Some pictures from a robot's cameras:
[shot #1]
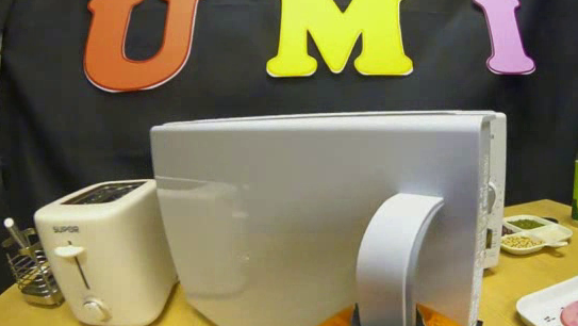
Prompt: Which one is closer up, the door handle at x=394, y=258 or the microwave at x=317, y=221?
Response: The door handle.

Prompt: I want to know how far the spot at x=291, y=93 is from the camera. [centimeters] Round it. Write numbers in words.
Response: Seventy-three centimetres.

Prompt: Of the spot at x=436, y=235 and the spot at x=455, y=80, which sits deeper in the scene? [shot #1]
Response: The spot at x=455, y=80.

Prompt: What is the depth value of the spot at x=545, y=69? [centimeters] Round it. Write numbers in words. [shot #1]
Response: Seventy-three centimetres.

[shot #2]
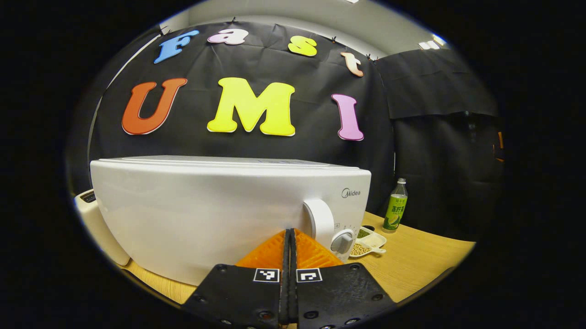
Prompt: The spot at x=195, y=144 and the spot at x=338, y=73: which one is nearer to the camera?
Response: The spot at x=195, y=144.

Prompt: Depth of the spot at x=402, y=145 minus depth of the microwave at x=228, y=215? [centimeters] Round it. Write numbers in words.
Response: Sixty-two centimetres.

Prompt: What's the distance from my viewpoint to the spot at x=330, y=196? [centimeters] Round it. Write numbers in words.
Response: Fifteen centimetres.

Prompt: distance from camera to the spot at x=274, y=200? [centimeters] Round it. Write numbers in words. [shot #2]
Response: Thirteen centimetres.

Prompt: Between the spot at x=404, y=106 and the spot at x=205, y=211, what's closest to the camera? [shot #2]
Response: The spot at x=205, y=211.

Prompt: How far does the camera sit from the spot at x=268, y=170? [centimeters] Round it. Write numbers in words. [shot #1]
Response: Eighteen centimetres.

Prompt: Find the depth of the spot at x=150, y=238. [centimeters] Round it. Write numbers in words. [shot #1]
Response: Thirty-nine centimetres.

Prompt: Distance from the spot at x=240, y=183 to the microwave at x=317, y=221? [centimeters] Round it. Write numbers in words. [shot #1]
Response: Six centimetres.

